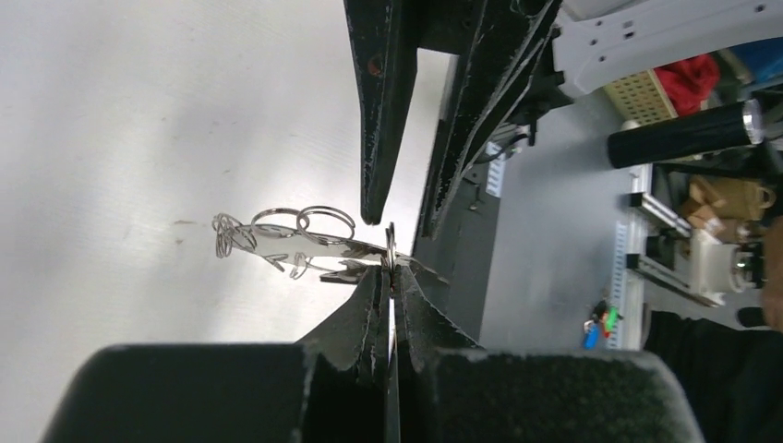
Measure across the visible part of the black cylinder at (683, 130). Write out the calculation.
Physical size ≈ 6.6 cm
Endpoints: (681, 117), (688, 155)
Apparent size = sqrt((688 - 681)^2 + (155 - 117)^2) = 39 px
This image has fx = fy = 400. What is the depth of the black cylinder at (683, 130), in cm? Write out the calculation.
Depth = focal length * physical size / apparent size = 400 * 6.6 / 39 = 67.7 cm
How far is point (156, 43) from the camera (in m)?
0.33
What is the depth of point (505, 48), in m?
0.11
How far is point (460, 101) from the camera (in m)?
0.12
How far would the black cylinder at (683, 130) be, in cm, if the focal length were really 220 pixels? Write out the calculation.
Depth = focal length * physical size / apparent size = 220 * 6.6 / 39 = 37.2 cm
